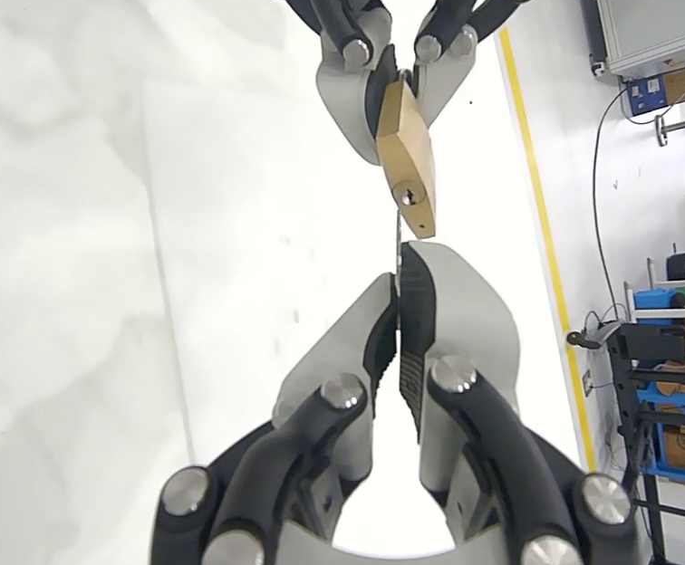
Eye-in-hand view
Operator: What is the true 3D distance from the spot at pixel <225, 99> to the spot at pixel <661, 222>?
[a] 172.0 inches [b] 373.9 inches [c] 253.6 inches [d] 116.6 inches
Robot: [a] 172.0 inches
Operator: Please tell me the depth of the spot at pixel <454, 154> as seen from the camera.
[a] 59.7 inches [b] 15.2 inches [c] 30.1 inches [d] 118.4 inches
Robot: [b] 15.2 inches
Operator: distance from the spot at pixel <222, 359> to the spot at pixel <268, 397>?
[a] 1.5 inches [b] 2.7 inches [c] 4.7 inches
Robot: [a] 1.5 inches
